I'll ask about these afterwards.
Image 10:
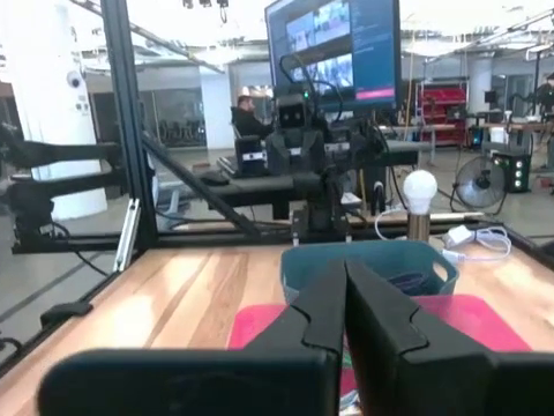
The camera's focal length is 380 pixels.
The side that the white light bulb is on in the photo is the right.
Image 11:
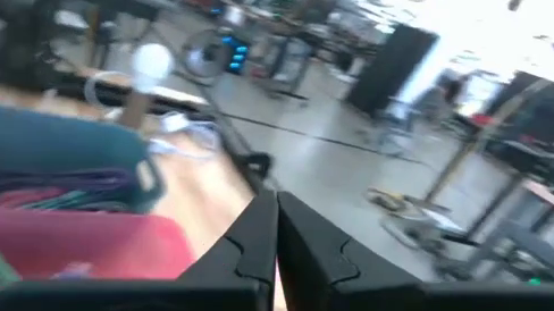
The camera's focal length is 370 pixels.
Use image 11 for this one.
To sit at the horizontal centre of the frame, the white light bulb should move right.
